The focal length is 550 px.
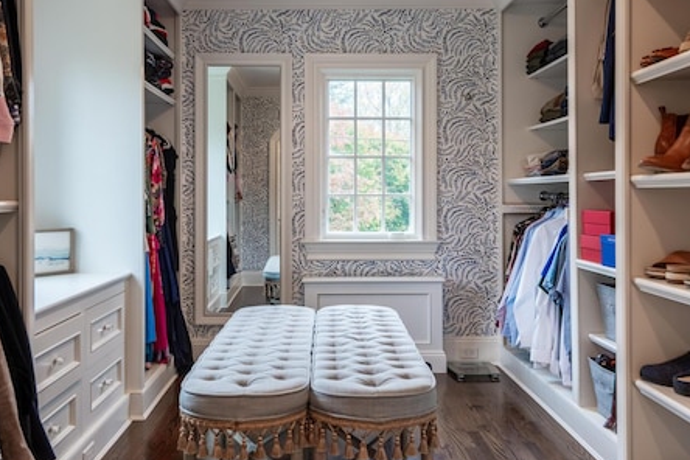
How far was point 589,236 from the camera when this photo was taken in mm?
2658

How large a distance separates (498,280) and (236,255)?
1850mm

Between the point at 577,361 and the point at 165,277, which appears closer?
the point at 577,361

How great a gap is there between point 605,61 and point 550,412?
1812 millimetres

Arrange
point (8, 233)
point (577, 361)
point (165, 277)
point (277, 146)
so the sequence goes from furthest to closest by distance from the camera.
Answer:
point (277, 146), point (165, 277), point (577, 361), point (8, 233)

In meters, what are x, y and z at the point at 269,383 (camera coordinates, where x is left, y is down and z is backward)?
(0.25, 0.51, -1.86)

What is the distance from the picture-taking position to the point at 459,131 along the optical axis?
12.8 feet

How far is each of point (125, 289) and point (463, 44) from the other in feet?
8.98

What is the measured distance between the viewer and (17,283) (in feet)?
5.13

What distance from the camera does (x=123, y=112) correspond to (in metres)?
2.82

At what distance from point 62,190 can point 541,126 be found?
2.77 meters

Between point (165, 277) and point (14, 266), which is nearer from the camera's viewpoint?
point (14, 266)

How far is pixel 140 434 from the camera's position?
273 cm

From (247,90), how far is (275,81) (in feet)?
0.71

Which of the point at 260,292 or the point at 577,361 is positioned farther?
the point at 260,292

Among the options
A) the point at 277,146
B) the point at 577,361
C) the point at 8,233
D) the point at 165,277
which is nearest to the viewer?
the point at 8,233

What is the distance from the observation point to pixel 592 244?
8.63 ft

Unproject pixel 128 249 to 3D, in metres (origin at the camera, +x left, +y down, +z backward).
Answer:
(1.13, 0.10, -2.84)

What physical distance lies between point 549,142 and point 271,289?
2.15 meters

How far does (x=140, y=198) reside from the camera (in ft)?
9.31

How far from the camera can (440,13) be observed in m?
3.85

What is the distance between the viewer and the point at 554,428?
2895 millimetres

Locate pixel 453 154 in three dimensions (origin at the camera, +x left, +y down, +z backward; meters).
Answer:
(-0.75, -0.53, -3.90)
